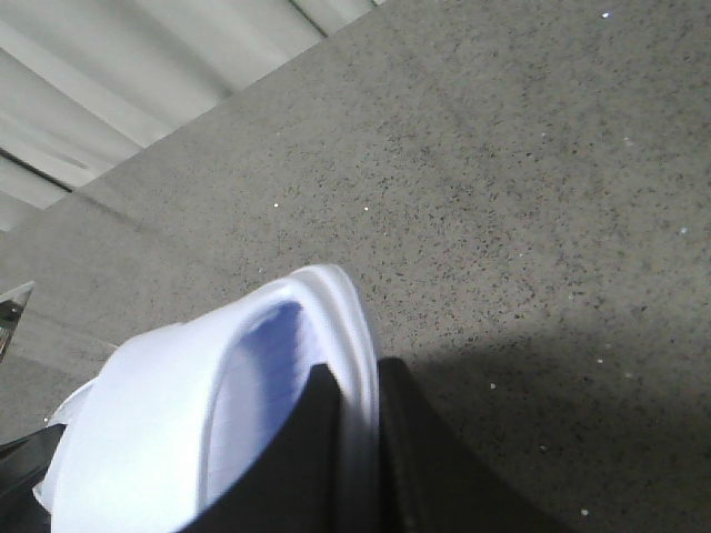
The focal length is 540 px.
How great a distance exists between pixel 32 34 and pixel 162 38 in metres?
0.156

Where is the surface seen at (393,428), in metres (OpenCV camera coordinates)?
(0.005, 0.027, 0.086)

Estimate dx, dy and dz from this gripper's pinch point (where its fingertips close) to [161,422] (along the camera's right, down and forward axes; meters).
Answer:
(-0.052, 0.012, 0.024)

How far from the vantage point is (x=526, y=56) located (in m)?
0.422

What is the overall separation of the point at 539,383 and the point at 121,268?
0.580 m

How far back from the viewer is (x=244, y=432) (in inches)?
5.70

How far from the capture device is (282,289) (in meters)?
0.137

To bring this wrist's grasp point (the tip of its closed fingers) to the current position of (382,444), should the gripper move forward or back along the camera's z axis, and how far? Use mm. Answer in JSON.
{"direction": "back", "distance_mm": 37}

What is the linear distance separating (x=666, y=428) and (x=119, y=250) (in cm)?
68.0

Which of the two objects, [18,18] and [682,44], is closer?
[682,44]

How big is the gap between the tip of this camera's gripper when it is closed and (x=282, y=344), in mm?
40

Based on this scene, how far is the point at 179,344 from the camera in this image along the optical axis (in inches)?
6.30

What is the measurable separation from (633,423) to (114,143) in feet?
2.685

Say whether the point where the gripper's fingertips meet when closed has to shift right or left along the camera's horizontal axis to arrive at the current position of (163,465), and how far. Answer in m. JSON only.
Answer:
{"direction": "left", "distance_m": 0.048}

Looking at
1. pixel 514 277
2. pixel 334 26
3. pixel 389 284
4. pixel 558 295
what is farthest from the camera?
pixel 334 26

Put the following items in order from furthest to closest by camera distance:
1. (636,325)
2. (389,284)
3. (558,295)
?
1. (389,284)
2. (558,295)
3. (636,325)

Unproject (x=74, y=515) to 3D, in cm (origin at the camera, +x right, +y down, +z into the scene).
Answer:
(-7.6, 7.0, 14.6)

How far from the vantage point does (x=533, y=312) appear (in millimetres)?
321

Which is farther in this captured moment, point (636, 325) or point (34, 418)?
point (34, 418)

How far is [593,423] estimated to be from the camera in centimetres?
27.4

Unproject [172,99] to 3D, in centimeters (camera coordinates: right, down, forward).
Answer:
(-25.9, -21.6, 76.0)

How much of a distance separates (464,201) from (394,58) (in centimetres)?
21.2

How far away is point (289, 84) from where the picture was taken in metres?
0.649

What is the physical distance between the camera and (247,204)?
586mm

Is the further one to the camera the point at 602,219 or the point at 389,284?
the point at 389,284

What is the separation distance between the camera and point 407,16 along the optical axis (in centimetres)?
55.5
